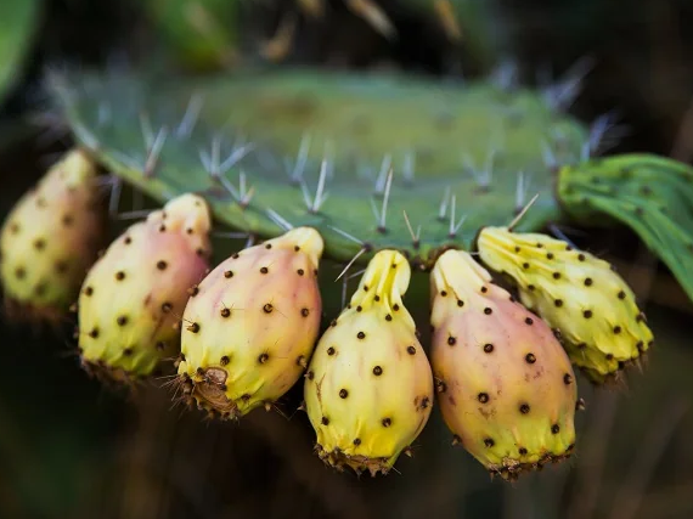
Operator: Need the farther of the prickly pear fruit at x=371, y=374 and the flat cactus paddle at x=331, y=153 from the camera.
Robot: The more distant is the flat cactus paddle.
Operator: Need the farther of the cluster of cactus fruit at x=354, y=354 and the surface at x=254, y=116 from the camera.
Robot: The more distant is the surface at x=254, y=116.
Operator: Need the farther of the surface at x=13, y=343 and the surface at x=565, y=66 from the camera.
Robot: The more distant is the surface at x=565, y=66.
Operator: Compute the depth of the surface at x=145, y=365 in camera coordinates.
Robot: I'd say 16.9 inches.
